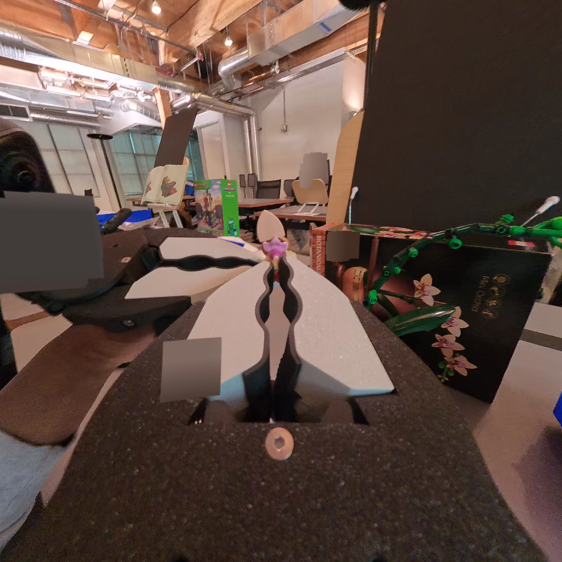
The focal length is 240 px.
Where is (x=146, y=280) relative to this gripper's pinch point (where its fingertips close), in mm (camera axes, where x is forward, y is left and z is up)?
(6, 83, -10)

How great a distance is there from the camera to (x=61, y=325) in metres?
0.488

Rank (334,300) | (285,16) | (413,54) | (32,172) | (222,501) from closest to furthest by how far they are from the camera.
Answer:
(222,501)
(334,300)
(32,172)
(413,54)
(285,16)

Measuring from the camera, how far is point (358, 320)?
0.281 ft

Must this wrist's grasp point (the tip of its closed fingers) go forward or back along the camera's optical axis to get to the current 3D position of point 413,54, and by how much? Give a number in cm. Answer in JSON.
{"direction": "forward", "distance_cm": 23.2}

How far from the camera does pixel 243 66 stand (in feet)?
12.253

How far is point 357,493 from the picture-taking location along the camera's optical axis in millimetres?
43

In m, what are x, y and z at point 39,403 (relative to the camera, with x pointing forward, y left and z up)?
(0.181, 0.185, -0.094)

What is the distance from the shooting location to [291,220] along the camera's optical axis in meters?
2.378

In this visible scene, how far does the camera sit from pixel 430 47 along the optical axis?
36.0cm

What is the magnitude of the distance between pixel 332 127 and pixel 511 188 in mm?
5295

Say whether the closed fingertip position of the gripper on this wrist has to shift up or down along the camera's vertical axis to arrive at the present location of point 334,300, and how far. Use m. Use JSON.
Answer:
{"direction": "down", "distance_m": 0.018}

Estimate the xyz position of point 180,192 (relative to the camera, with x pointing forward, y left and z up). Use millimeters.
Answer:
(1024, 438, 386)

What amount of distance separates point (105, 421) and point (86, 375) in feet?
0.610

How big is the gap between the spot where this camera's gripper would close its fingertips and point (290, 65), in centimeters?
502.9

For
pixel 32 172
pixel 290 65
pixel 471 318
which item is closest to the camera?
pixel 32 172

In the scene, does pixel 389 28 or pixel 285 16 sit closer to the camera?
pixel 389 28

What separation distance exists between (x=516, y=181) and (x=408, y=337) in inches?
9.66

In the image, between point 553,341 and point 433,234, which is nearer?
point 433,234

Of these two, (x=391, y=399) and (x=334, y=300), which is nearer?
(x=391, y=399)

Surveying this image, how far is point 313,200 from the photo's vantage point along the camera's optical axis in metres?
2.183

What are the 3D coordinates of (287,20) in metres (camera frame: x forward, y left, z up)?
(2.927, -0.082, 3.236)

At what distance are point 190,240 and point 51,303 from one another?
0.090 metres

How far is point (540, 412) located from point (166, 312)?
16.60 inches

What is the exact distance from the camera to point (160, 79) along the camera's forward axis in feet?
13.597

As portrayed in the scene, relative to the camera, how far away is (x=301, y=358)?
0.072 meters
